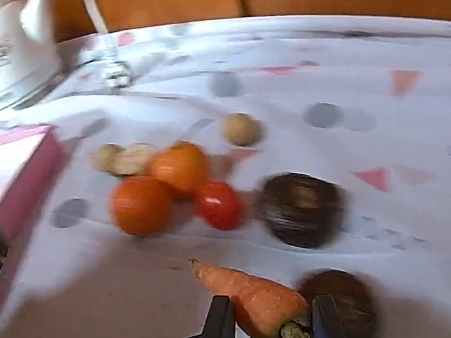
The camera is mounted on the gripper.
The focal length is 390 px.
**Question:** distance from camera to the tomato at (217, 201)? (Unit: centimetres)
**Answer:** Around 22.7 centimetres.

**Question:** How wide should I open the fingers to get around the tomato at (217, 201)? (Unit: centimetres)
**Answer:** Around 2.5 centimetres.

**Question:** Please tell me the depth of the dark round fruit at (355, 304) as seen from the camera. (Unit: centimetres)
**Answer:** Around 16.6 centimetres.

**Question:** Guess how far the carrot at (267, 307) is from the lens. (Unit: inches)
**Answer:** Around 4.6 inches.

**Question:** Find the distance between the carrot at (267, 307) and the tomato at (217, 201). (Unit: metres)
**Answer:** Around 0.119 metres.

